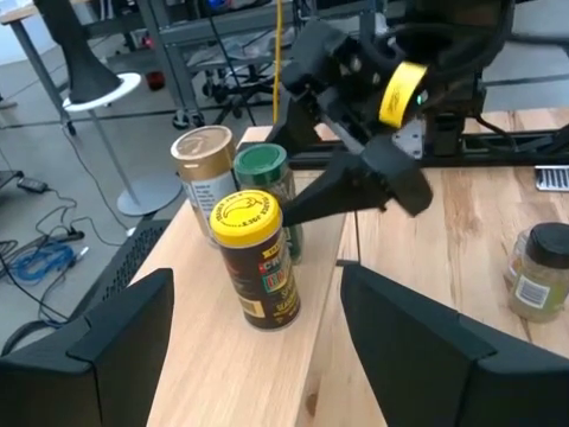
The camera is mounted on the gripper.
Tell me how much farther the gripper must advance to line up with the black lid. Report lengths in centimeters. Approximately 22.7 centimetres
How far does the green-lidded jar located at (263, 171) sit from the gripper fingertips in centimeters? Approximately 19.6 centimetres
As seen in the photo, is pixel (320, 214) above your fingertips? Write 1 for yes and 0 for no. 1
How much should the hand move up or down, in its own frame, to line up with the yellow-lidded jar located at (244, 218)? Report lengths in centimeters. 3.2 centimetres down
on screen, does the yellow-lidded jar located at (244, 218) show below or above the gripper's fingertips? Above
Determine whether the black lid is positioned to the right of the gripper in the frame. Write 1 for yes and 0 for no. 1
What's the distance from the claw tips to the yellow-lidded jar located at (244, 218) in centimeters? Approximately 14.6 centimetres
